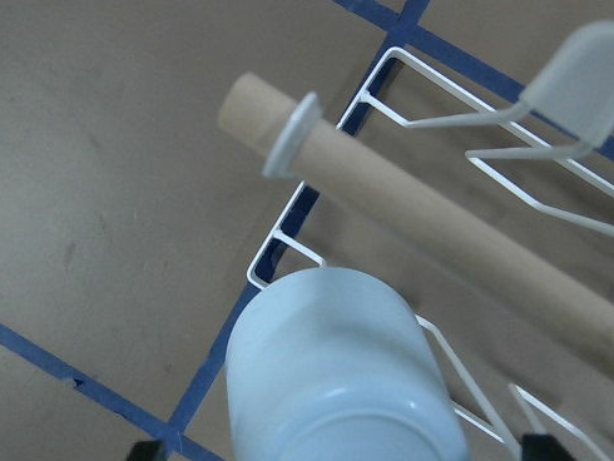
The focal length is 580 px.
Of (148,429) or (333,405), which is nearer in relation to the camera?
(333,405)

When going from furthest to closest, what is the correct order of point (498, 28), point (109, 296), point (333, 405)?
point (109, 296), point (498, 28), point (333, 405)

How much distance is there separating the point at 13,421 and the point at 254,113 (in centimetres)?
27.2

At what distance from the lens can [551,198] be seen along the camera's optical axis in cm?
28.4

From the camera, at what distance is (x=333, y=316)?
0.17 metres

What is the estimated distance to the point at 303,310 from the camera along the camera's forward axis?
0.18m

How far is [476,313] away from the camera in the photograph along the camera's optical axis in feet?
0.95

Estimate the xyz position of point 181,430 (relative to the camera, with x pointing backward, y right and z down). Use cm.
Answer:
(-30.3, -6.6, 10.5)

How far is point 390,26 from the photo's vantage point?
28.5cm

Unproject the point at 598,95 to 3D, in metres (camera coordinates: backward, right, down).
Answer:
(-0.129, 0.064, -0.029)

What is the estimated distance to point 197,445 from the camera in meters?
0.30

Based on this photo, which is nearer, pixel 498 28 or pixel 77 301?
pixel 498 28

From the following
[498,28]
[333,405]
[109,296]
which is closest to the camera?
[333,405]

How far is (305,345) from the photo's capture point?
0.16 m

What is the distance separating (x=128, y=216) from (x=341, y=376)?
194 millimetres

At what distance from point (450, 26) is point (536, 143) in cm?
6.9

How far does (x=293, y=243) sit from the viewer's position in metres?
0.28

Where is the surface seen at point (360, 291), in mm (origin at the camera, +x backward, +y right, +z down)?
(-191, 17, 20)

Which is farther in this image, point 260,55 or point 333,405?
point 260,55

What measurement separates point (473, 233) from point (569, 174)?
0.19m

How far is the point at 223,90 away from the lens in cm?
29.2

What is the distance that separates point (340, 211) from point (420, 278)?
52mm
